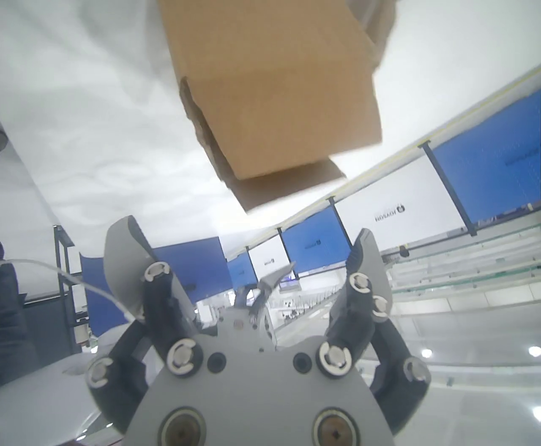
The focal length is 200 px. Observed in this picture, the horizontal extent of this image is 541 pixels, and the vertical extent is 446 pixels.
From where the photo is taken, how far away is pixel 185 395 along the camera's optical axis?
5.2cm

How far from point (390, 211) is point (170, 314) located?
3143 millimetres

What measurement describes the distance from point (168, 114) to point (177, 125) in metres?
0.015

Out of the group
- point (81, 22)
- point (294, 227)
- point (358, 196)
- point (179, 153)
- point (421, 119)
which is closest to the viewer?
point (81, 22)

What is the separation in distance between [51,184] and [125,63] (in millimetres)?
160

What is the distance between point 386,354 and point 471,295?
6.054m

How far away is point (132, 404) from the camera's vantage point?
0.207 ft

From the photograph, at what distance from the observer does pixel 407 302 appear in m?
5.054

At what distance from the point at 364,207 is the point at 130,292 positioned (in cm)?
329.7

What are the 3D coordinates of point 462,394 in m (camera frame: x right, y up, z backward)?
(3.040, -2.623, -2.690)

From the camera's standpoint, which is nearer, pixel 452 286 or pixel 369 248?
pixel 369 248

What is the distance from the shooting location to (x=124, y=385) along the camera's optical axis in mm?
66

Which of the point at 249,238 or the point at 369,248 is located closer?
the point at 369,248

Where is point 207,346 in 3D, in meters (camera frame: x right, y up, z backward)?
(-0.017, -0.039, -0.062)

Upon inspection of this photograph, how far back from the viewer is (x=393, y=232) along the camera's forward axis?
2.630m

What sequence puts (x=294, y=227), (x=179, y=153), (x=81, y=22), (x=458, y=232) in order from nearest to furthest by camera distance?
(x=81, y=22)
(x=179, y=153)
(x=458, y=232)
(x=294, y=227)

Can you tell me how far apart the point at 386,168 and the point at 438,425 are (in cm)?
404.8

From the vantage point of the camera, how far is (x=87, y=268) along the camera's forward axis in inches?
18.51

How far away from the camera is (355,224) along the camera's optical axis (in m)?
3.074

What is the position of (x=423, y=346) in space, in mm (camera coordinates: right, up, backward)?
(3195, -2467, -3789)

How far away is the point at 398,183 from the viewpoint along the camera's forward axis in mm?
2637

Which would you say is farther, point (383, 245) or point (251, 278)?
point (251, 278)

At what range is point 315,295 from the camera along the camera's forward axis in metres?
5.997
